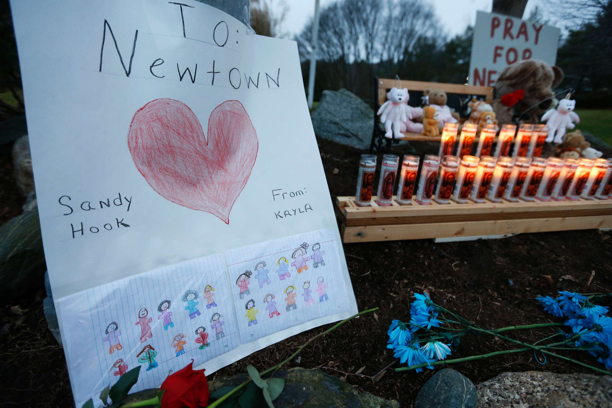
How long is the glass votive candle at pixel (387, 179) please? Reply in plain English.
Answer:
Somewhere around 0.18 m.
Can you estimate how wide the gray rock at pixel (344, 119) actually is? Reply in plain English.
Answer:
About 0.43 m, judging by the image.
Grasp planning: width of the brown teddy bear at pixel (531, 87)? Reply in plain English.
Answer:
Probably around 0.37 m.
